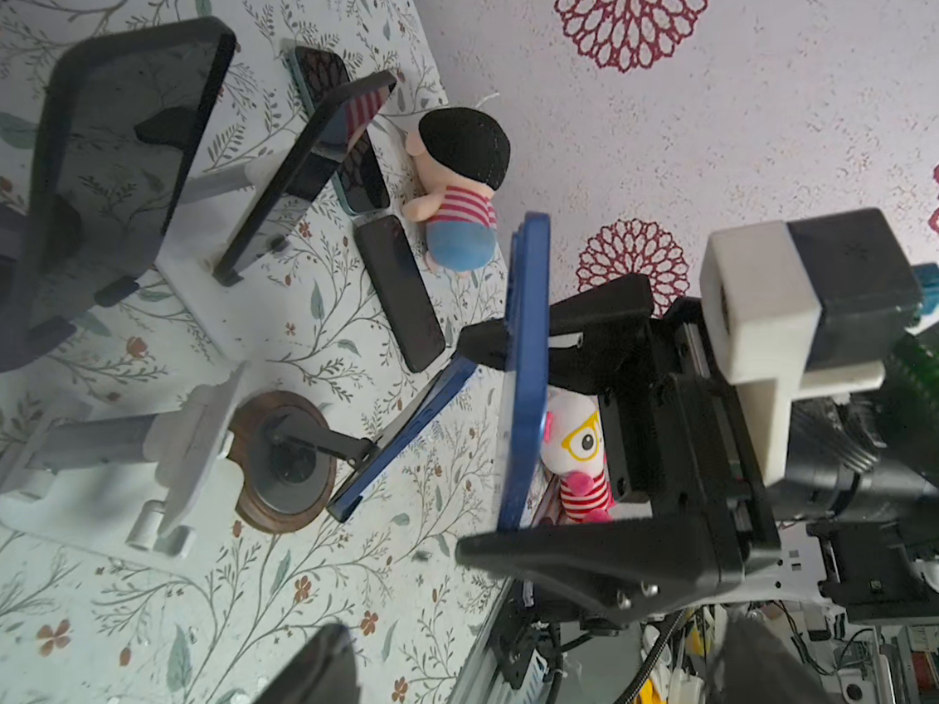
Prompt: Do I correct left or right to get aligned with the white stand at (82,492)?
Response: left

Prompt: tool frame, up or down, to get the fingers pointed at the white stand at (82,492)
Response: down

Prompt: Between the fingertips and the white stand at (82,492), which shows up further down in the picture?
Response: the fingertips

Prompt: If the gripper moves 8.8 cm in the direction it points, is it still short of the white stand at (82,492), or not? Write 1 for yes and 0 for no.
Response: 1

